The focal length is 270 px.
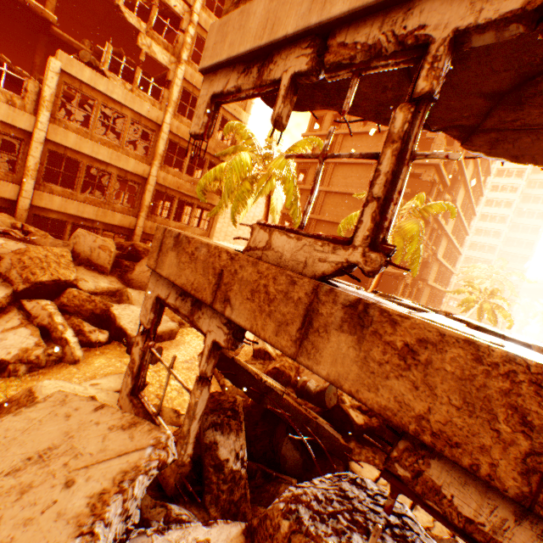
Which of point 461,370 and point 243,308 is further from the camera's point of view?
point 243,308

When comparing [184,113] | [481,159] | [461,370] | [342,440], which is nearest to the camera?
[461,370]

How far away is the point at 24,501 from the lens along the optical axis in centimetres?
204

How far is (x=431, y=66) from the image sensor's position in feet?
6.43

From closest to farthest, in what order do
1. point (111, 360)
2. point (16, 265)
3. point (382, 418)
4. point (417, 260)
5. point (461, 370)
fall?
point (461, 370)
point (382, 418)
point (111, 360)
point (16, 265)
point (417, 260)

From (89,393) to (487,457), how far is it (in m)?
5.59

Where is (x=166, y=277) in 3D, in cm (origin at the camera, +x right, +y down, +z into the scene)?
(-146, 9, 379)

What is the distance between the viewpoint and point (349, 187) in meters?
27.8

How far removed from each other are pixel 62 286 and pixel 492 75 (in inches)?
431

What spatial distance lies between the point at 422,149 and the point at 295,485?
129 feet

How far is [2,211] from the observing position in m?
16.7

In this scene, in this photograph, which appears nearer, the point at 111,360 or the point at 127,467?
the point at 127,467

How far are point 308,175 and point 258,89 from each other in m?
29.8

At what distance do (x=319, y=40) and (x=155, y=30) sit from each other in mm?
20592

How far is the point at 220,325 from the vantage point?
3.06 m

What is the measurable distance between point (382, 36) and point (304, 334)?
2544 mm

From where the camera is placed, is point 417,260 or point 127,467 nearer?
point 127,467

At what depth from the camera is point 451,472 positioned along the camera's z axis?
1581 mm

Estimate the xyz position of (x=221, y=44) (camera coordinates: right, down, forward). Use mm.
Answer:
(-685, -3078, 3682)

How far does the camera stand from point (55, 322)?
7.19 m

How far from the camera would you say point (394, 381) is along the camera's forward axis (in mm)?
1753

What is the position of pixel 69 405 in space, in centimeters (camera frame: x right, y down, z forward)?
(-213, 142, 286)

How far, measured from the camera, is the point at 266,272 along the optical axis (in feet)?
8.50
